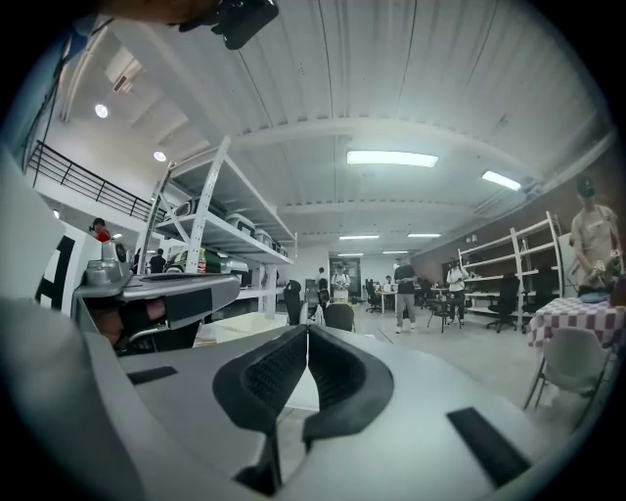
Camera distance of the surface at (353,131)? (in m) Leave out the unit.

1.319

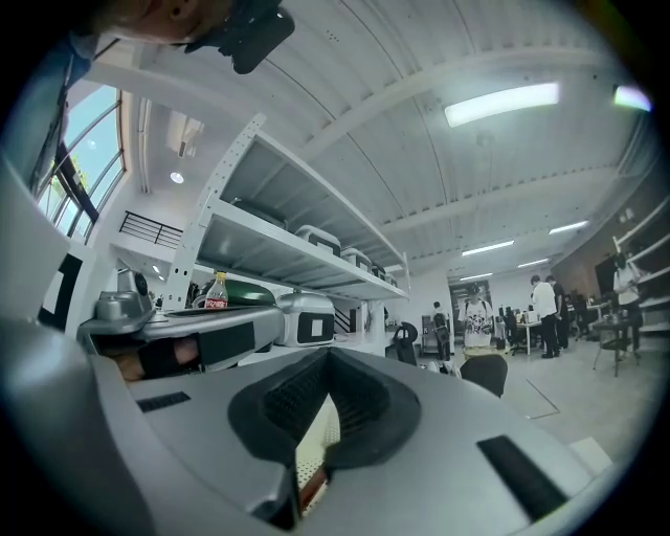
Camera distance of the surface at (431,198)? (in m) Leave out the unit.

2.068

